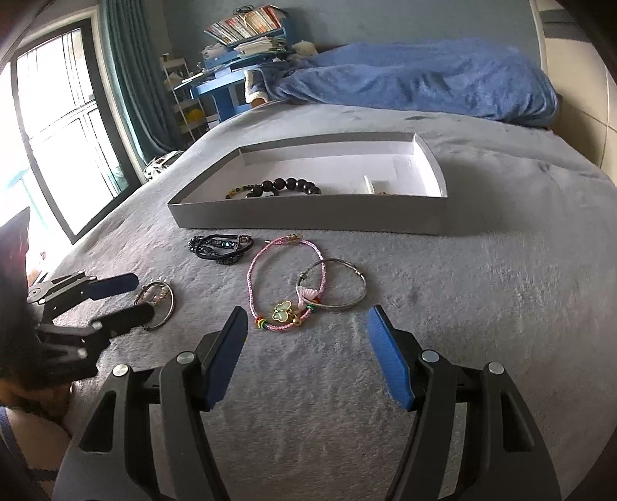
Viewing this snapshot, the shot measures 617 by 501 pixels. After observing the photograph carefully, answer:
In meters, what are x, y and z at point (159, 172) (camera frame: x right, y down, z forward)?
(-1.017, -0.564, 1.358)

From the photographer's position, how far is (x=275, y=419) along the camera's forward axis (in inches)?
3.91

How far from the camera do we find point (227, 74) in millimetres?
1196

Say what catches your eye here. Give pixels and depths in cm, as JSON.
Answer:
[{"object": "blue duvet", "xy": [424, 77], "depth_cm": 64.7}, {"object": "blue desk", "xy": [215, 89], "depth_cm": 133.5}, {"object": "grey bed cover", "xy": [482, 270], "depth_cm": 14.3}]

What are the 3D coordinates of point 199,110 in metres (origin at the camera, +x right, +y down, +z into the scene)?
(-1.012, -1.371, 1.811)

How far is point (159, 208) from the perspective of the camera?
0.343 metres

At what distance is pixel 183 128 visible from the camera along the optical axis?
1768 mm

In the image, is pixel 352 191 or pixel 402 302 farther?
pixel 352 191

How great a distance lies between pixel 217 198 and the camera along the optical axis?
12.13 inches

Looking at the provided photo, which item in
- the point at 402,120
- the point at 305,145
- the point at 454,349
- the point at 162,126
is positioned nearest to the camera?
the point at 454,349

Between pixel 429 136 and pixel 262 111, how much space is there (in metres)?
0.647

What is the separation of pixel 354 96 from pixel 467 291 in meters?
0.933

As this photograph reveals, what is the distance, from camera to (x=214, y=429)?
0.096m

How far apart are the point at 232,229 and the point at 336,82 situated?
36.20 inches

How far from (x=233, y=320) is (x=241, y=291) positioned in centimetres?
7.4

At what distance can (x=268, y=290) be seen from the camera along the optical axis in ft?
0.558

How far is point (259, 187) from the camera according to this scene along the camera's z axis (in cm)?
27.0

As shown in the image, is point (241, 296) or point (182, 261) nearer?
point (241, 296)
